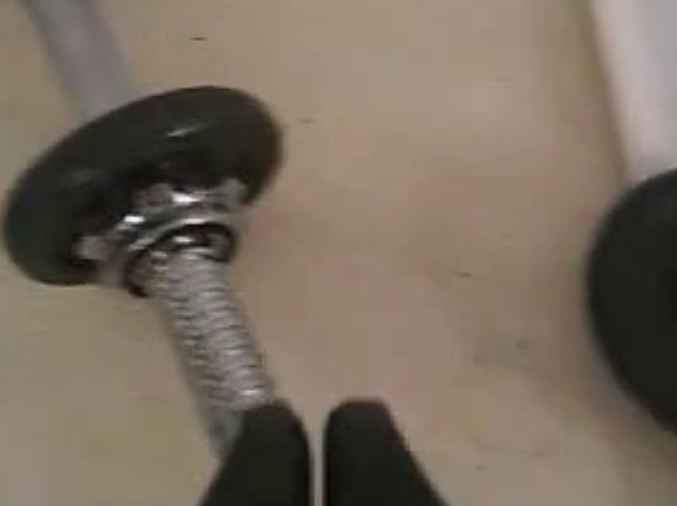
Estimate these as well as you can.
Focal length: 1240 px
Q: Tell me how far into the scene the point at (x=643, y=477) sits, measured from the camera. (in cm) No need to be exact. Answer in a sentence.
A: The camera is 39 cm from the point at (x=643, y=477).
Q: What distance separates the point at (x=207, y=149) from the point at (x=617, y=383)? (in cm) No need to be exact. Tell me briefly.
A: approx 16 cm
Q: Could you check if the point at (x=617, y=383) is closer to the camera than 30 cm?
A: no
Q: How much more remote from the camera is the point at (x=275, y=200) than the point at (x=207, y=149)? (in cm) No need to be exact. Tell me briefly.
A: Roughly 11 cm.
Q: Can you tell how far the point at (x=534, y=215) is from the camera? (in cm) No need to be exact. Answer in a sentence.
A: That's 43 cm.
